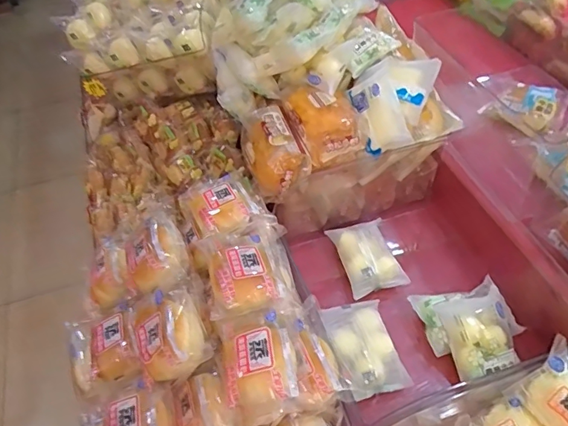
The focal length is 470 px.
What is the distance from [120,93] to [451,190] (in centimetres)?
66.2

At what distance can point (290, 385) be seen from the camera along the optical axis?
43.9 centimetres

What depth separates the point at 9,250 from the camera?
199.0cm

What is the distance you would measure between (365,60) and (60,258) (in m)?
1.60

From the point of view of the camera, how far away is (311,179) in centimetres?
70.1

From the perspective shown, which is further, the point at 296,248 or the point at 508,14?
the point at 508,14

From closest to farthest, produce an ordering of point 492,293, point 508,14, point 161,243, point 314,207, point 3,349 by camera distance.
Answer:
point 161,243
point 492,293
point 314,207
point 508,14
point 3,349

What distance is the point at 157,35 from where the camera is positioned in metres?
0.81

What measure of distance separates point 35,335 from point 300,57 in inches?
59.04

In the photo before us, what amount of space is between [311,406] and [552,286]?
381mm

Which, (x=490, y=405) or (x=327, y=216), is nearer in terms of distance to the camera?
(x=490, y=405)

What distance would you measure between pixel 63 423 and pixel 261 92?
1.42 m

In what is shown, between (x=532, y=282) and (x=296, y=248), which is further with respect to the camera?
(x=296, y=248)

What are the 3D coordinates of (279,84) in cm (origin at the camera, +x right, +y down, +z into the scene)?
(-0.8, -20.6, 75.7)

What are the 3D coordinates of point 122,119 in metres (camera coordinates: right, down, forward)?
(-0.349, -0.202, 1.010)

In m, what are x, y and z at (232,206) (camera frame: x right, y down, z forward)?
(-0.067, -0.008, 0.605)

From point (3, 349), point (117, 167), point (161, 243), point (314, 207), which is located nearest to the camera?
point (161, 243)

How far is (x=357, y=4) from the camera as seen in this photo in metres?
0.72

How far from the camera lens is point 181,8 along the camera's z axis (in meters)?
0.79

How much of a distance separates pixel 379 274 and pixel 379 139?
0.657ft

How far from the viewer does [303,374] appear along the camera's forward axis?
50.9 centimetres

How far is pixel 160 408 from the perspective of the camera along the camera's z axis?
50.3cm

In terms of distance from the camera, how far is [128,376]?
0.53m
